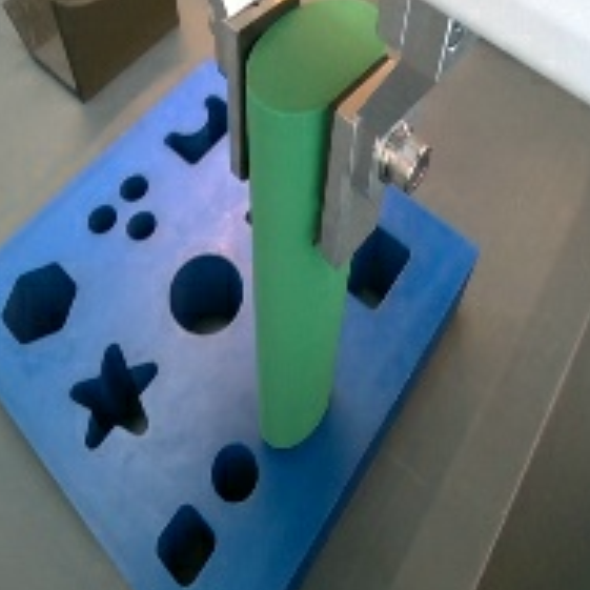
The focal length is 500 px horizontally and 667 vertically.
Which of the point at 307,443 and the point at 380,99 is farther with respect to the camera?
the point at 307,443

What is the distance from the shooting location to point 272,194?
139 mm

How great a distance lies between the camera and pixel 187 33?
474 millimetres

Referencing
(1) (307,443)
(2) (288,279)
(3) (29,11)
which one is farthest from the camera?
(3) (29,11)

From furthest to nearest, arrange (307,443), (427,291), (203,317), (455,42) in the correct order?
(203,317) > (427,291) > (307,443) > (455,42)

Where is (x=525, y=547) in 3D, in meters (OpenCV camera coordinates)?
(0.115, 0.095, 0.253)

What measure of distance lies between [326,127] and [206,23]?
1.332 feet

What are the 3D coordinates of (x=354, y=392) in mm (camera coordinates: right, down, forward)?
(31, 38, 258)

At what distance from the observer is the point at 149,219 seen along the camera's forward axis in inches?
12.27

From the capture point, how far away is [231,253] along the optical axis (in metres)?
0.30

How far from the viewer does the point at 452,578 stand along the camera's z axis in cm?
26.8

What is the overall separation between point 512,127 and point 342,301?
306mm

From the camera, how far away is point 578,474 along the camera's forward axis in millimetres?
250

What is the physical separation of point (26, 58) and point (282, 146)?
44.0cm

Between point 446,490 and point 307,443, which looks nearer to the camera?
point 307,443

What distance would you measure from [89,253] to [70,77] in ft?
0.68

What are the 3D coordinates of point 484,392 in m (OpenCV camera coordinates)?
(0.118, 0.046, 0.315)

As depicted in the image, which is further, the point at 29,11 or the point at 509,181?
the point at 29,11

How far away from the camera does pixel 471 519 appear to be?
28.1cm

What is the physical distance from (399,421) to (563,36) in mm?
250

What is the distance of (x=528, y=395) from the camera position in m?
0.32

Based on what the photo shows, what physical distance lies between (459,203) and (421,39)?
305 mm

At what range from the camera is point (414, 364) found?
0.873 ft
